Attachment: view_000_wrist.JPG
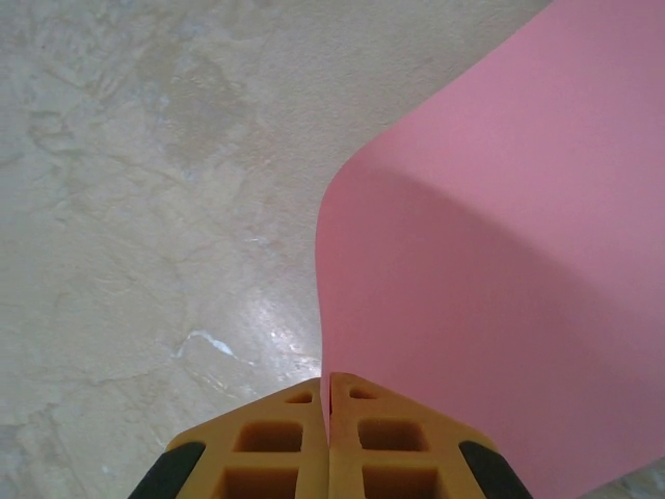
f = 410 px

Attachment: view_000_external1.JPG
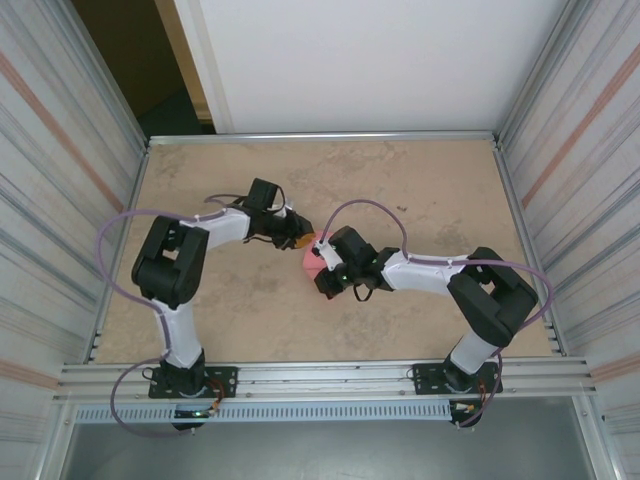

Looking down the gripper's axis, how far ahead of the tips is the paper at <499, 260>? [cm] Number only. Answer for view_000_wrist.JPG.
3
